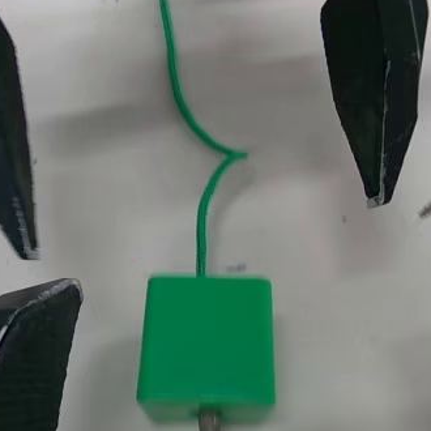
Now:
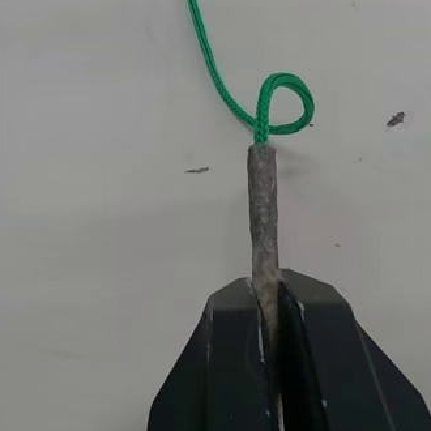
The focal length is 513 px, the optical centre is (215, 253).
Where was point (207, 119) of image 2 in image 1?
[243, 217]
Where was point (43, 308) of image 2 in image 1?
[92, 408]
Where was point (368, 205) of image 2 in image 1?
[404, 299]
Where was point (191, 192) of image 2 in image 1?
hidden
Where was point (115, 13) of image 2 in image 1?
[156, 116]
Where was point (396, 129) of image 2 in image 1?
[429, 220]
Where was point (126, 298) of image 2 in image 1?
hidden
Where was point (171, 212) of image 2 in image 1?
hidden
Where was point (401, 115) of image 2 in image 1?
out of view
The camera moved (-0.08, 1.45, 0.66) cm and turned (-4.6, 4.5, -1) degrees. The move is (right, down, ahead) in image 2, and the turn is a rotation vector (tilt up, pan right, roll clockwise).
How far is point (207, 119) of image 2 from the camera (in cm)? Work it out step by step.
Same point in image 1: (243, 217)
Lens distortion: small
With the camera's turn undone = (243, 217) rotated by (4.6, -4.5, 1) degrees = (204, 175)
Parallax in y = 175 − 119 = 56 px
Pixels from centre = 175 − 253 = -78 px
Depth = (focal length × move down − pixels from centre × move ahead) ÷ parallax = (513 × 1.45 − (-78) × 0.66) ÷ 56 = (743.85 − (-51.48)) ÷ 56 = 795.33 ÷ 56 = 14.2 cm
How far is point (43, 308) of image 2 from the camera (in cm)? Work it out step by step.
Same point in image 1: (92, 408)
Lens distortion: small
With the camera's turn undone = (92, 408) rotated by (4.6, -4.5, 1) degrees = (49, 364)
Parallax in y = 364 − 308 = 56 px
Pixels from centre = 364 − 253 = 111 px
Depth = (focal length × move down − pixels from centre × move ahead) ÷ parallax = (513 × 1.45 − 111 × 0.66) ÷ 56 = (743.85 − 73.26) ÷ 56 = 670.59 ÷ 56 = 12.0 cm
